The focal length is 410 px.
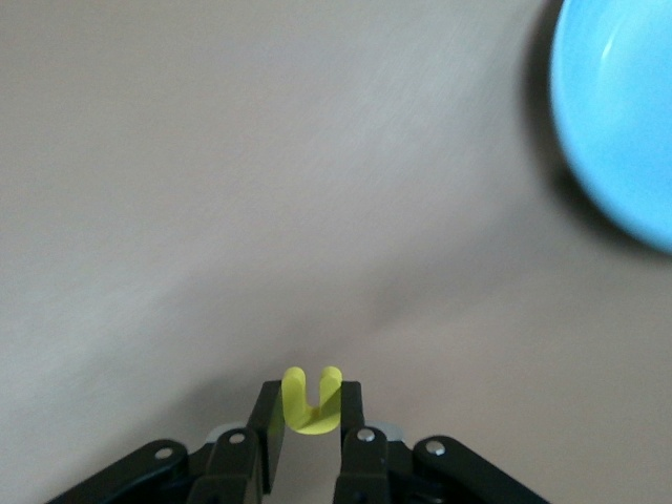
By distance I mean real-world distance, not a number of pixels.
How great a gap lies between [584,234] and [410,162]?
0.364ft

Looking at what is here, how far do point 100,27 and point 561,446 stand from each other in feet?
1.194

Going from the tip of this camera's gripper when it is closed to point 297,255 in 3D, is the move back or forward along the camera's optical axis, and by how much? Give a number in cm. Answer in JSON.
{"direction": "forward", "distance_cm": 7.1}

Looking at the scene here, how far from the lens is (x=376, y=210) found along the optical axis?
0.765 feet

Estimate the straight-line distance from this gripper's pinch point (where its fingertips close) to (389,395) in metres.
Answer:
0.093

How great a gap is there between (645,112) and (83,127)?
31.5 centimetres

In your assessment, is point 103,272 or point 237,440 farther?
point 103,272

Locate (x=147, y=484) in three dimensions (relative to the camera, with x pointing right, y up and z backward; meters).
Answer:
(-0.046, -0.056, -0.098)

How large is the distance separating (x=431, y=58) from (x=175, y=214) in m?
0.169

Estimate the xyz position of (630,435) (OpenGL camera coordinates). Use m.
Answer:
(0.180, -0.112, -0.248)

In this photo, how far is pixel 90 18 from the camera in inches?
8.74

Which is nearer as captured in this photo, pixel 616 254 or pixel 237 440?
pixel 237 440

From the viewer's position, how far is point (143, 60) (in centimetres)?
22.4

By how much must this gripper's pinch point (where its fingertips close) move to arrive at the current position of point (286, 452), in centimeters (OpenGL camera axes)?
(-2.1, -6.0, -8.1)

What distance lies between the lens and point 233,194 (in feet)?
0.759

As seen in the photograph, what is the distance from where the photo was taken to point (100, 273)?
23.4 cm

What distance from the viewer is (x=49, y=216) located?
0.758 feet

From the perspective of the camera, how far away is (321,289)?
0.237m

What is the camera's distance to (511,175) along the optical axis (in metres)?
0.232

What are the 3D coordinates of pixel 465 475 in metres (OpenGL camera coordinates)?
(0.031, -0.053, -0.097)

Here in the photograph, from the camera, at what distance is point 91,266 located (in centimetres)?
23.4

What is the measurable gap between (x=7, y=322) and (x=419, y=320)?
242 mm

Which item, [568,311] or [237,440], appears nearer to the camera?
[237,440]

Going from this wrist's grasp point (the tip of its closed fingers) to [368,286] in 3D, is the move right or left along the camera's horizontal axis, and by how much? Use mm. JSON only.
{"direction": "right", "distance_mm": 28}

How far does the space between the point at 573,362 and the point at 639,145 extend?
130mm
